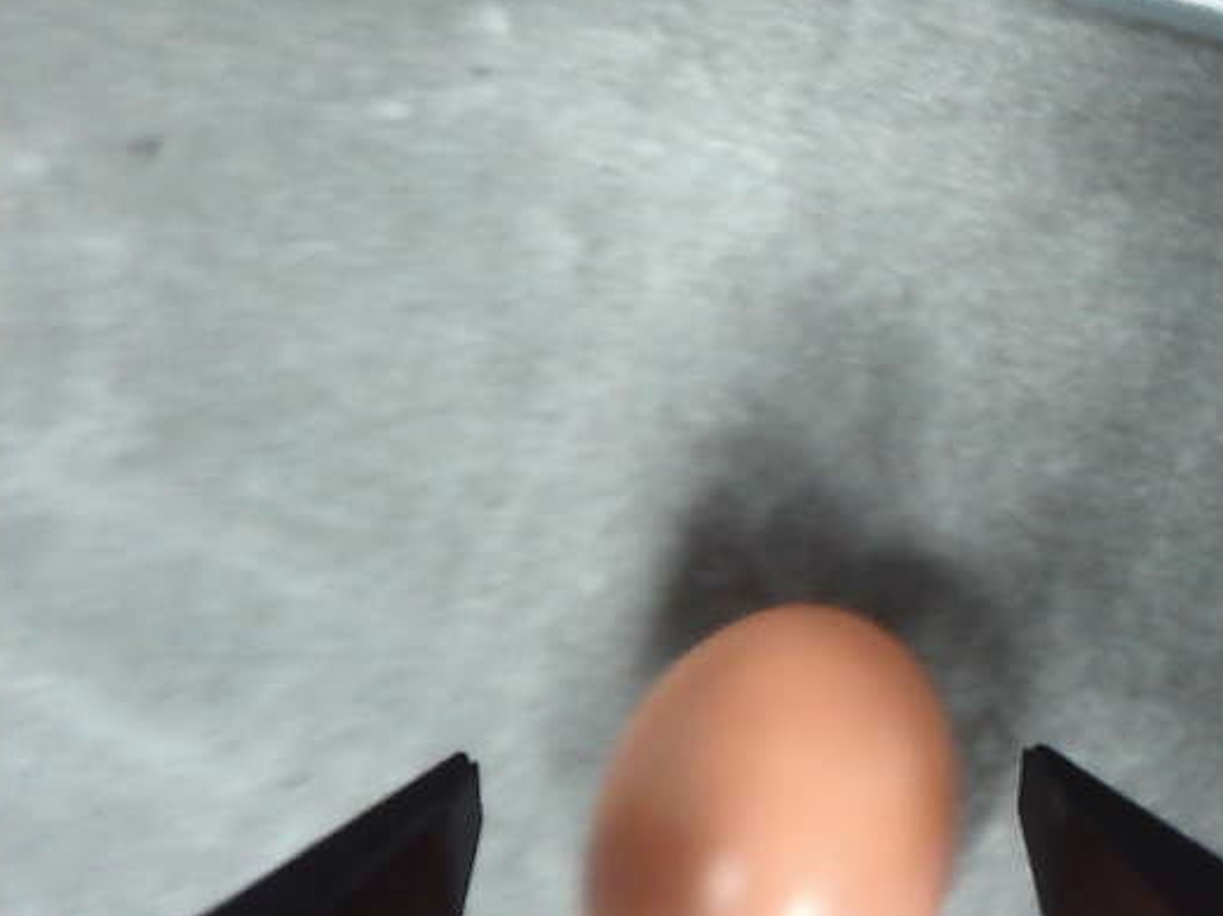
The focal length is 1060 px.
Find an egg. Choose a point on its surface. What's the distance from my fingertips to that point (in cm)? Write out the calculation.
Where the fingertips would meet: pixel (754, 784), depth ≈ 12.3 cm
Egg: pixel (778, 825), depth ≈ 11.3 cm
Forward = object depth - fingertip depth = 11.3 - 12.3 = -1.0 cm
Right of the fingertips ≈ 0.2 cm
Down from the fingertips ≈ 0.2 cm
Total distance = sqrt(forward^2 + right^2 + down^2) = sqrt((-1.0)^2 + 0.2^2 + 0.2^2) = 1.0 cm
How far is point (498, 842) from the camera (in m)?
0.16
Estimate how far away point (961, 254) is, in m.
0.15
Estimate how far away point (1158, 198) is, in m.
0.14
